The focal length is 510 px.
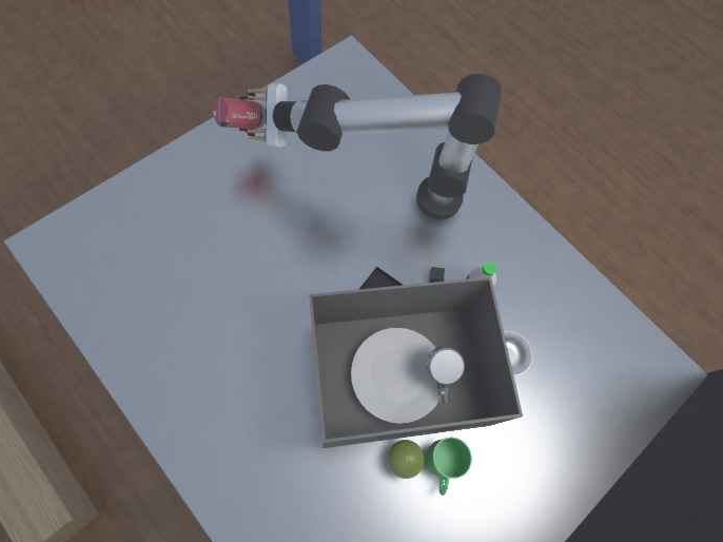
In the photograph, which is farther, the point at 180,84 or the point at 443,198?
the point at 180,84

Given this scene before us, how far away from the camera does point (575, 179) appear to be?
2.331 metres

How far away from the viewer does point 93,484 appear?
1.741 meters

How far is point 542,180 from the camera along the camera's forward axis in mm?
2316

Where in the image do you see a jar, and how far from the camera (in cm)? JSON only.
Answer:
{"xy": [239, 113], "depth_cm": 126.2}

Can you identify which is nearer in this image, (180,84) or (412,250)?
(412,250)

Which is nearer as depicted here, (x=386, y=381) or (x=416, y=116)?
(x=416, y=116)

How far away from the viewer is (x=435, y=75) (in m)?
2.503

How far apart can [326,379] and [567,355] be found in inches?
24.22

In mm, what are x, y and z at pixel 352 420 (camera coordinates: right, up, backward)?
(-20, -351, -1195)

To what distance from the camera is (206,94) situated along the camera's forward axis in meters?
2.369

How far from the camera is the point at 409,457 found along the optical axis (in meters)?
1.103

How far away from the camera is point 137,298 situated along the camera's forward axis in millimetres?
1273

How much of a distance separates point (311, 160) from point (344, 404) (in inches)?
26.93

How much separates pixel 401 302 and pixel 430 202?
34.1 centimetres

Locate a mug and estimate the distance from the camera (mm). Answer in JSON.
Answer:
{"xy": [448, 460], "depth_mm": 1174}

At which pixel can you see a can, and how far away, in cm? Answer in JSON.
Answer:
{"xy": [445, 365], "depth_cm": 114.7}

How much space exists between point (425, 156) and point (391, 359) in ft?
1.996

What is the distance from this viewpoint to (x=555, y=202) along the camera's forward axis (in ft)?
7.472

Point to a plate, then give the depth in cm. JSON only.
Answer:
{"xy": [394, 375], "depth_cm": 123.6}

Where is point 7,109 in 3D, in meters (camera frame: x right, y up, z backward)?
(-1.554, 0.711, -2.269)
